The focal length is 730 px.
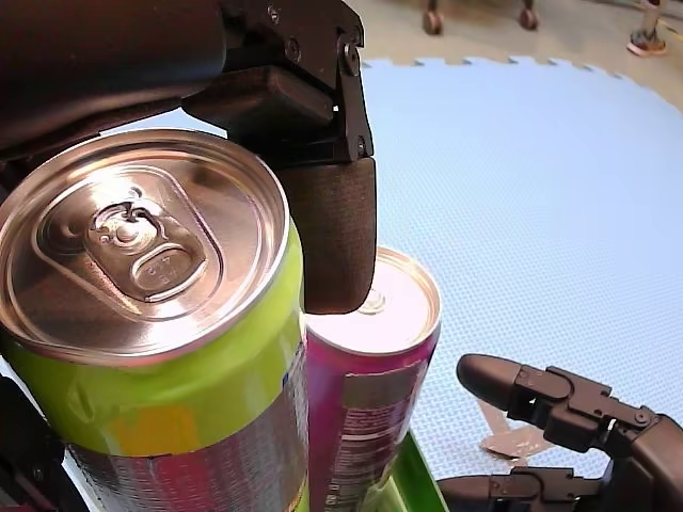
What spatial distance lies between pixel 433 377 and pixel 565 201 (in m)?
0.23

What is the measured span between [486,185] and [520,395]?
1.148ft

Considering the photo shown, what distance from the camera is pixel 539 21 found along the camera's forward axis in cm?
197.2

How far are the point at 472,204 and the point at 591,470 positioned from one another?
24.2 centimetres

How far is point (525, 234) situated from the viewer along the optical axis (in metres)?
0.52

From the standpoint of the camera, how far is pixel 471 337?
17.71 inches

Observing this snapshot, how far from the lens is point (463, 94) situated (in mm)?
659

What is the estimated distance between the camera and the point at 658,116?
685mm

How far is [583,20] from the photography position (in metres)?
2.04

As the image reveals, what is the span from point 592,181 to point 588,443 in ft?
1.35

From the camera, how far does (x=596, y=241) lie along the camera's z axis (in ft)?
1.72

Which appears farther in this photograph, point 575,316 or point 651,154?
point 651,154

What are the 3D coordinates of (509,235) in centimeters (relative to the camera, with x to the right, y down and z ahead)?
(16.4, -4.2, 52.0)

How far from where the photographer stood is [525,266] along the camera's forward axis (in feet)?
1.64

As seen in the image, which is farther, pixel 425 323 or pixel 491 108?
pixel 491 108

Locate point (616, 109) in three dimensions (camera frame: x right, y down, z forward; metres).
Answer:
(0.353, -0.198, 0.680)

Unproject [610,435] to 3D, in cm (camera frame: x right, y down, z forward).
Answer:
(11.5, 5.2, 23.0)

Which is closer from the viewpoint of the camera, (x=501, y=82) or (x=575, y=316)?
(x=575, y=316)

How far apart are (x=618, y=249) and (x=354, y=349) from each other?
1.249ft

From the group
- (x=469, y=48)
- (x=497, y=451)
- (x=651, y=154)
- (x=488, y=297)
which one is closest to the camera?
(x=497, y=451)

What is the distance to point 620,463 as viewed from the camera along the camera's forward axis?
0.752 ft

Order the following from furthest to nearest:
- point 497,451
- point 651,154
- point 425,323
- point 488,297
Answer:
1. point 651,154
2. point 488,297
3. point 497,451
4. point 425,323

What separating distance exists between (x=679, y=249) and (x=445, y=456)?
0.31 meters
